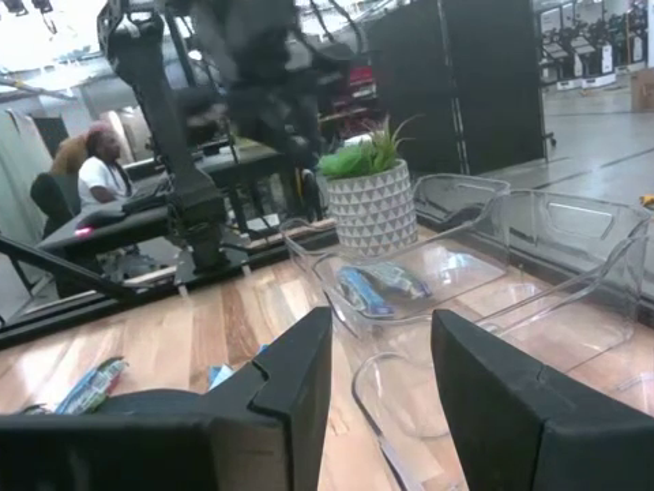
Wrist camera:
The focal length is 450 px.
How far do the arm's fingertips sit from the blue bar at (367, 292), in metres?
0.429 metres
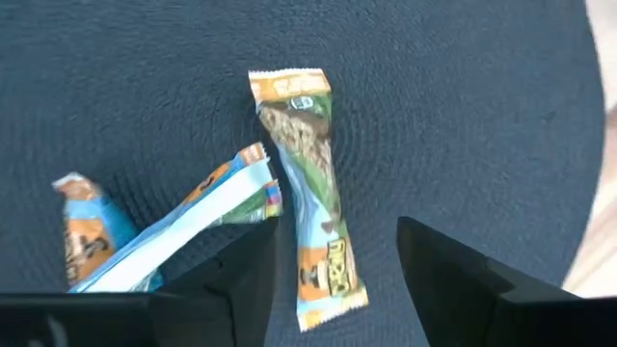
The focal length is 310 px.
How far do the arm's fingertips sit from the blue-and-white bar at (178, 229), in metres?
0.080 metres
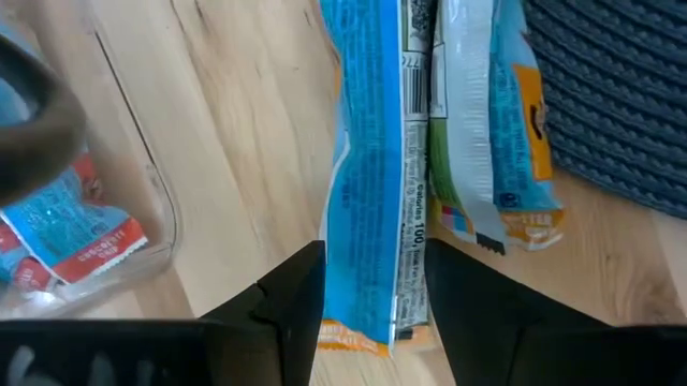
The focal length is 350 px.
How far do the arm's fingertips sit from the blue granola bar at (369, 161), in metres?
0.031 metres
